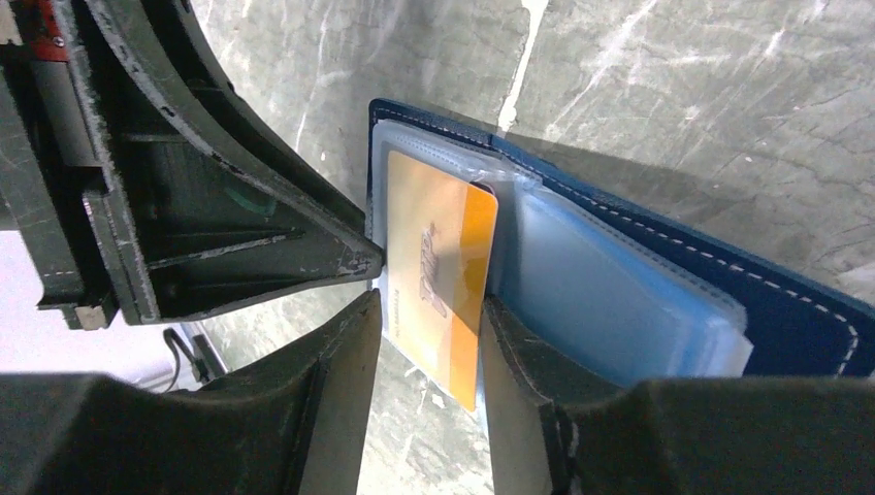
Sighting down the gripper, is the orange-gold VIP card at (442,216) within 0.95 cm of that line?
no
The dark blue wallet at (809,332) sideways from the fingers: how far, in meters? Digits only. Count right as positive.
0.079
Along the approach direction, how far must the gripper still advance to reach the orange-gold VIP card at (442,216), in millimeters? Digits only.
20
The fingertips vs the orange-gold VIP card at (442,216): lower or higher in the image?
lower
